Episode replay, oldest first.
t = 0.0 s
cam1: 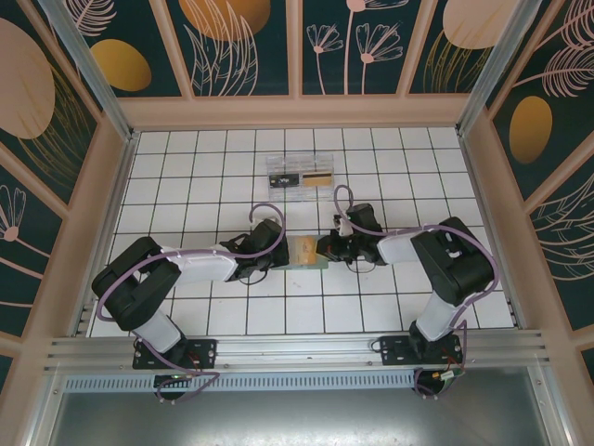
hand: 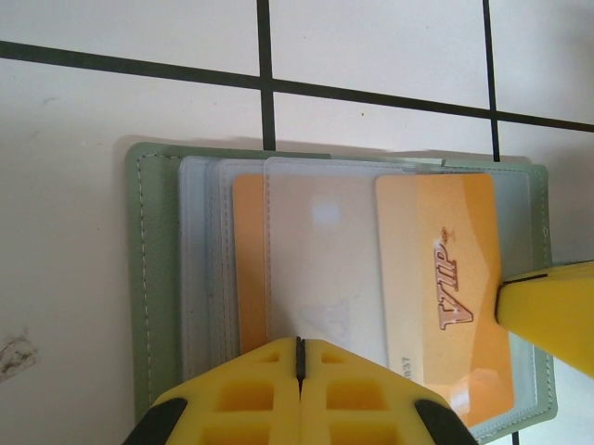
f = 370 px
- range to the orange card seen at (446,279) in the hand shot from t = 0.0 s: 12 cm
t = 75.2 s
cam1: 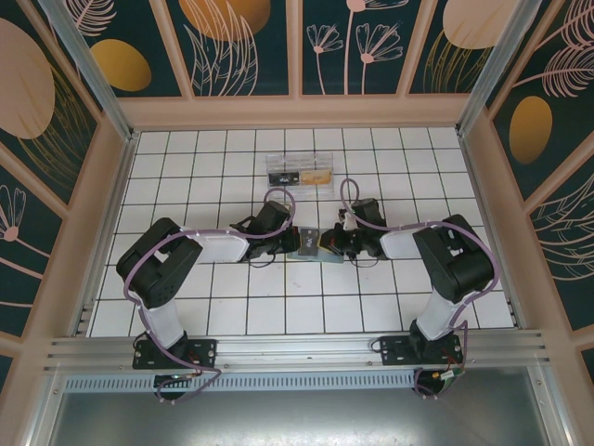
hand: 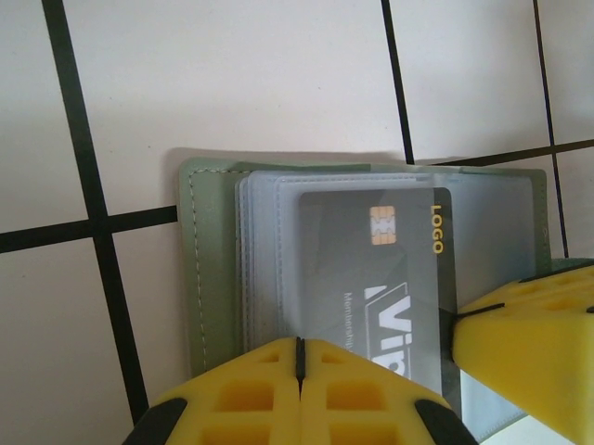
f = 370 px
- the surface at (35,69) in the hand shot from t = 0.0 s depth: 8 cm
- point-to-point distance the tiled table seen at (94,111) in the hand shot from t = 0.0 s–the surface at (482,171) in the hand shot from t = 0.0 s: 13 cm
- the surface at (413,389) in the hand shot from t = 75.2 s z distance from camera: 7 cm
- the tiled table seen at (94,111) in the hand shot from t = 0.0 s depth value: 9 cm
